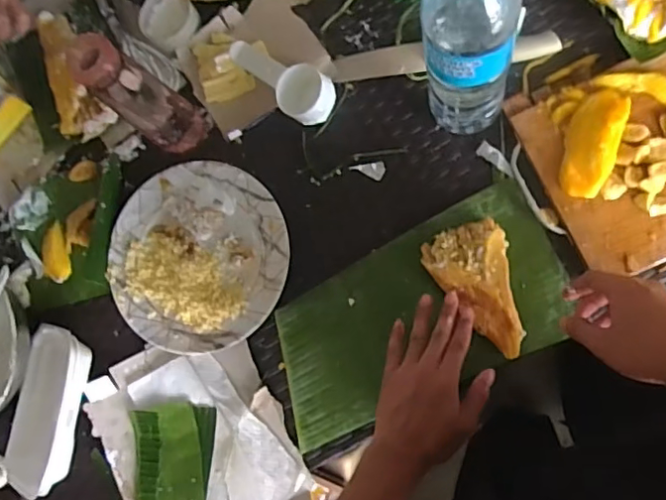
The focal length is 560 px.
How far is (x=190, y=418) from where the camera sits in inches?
24.95

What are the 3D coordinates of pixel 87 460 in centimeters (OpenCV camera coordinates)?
(-28.3, 24.3, 64.6)

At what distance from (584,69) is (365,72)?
0.23 metres

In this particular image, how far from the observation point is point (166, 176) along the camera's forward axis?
0.67m

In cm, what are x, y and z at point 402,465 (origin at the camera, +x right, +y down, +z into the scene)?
(5.8, 18.0, 46.6)

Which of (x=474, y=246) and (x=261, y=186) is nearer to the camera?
(x=474, y=246)

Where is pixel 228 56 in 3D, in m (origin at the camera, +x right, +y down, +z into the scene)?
(-0.123, -0.227, 0.666)

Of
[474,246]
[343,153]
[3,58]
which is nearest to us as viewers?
[474,246]

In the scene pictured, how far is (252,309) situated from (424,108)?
297 mm

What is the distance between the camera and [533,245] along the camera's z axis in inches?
23.21

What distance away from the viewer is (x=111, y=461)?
63.7cm

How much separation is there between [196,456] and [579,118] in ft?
1.79

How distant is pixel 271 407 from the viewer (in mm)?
620

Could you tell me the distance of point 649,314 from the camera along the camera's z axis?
0.42 metres

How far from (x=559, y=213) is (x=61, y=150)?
605mm

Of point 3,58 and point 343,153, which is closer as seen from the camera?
point 343,153

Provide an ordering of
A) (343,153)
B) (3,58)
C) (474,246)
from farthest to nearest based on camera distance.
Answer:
(3,58)
(343,153)
(474,246)

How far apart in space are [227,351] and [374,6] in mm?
433

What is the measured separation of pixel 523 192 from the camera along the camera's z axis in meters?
0.59

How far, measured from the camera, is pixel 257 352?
0.63 meters

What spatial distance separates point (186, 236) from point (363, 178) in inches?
8.51

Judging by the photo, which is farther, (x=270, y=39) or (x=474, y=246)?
(x=270, y=39)

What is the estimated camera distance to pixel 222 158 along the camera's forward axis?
664 mm
